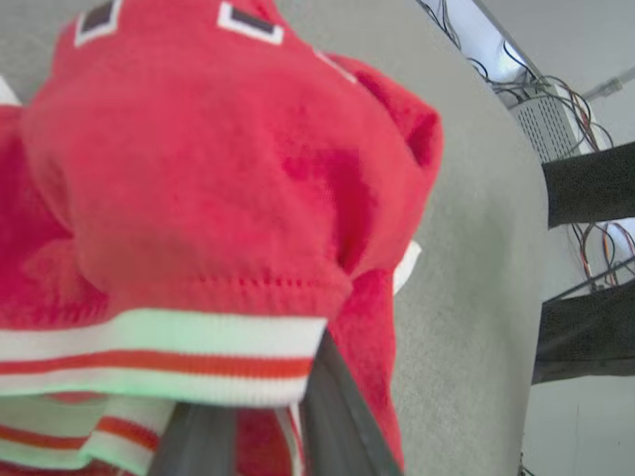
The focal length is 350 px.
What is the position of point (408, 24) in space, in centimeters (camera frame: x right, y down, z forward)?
(9.0, -21.3, 35.3)

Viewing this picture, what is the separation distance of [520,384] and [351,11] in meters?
0.34

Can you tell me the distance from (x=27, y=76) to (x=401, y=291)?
0.24m

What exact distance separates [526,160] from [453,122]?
0.14 m

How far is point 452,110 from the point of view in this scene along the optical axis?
343mm

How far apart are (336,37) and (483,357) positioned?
0.877ft

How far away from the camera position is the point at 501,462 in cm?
26.3

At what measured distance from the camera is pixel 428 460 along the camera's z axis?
0.21 metres

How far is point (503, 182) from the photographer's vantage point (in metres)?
0.36

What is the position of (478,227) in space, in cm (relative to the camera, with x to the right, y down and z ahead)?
(13.1, -0.9, 30.6)

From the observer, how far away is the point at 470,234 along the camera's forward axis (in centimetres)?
29.5

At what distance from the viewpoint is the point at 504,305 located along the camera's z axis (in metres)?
0.31

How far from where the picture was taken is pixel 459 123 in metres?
0.34

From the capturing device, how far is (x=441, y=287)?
25.6cm

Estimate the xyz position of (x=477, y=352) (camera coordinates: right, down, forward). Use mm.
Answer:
(113, 82, 267)

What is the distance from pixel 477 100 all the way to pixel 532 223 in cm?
14.0

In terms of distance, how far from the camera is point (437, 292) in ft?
0.83

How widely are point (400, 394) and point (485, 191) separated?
205 mm
